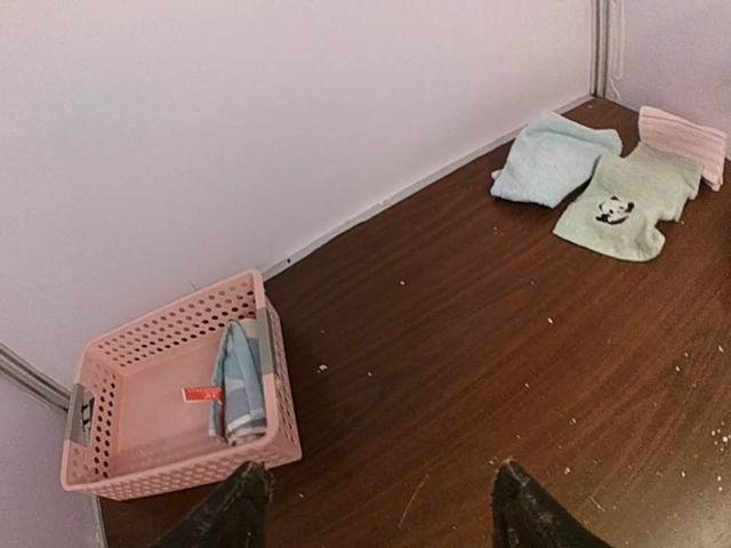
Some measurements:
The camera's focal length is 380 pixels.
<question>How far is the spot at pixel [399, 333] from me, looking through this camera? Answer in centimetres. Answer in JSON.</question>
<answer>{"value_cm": 41.9}</answer>
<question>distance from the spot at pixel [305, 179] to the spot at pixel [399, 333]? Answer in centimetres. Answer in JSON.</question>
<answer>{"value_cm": 24.8}</answer>
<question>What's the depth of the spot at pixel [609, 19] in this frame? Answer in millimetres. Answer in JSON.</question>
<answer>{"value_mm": 556}</answer>
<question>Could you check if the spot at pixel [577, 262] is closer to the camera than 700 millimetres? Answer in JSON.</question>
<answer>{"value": true}</answer>
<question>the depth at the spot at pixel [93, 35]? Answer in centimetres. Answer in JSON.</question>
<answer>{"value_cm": 26.8}</answer>
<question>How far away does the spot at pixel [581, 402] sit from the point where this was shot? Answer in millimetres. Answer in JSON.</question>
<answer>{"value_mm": 317}</answer>
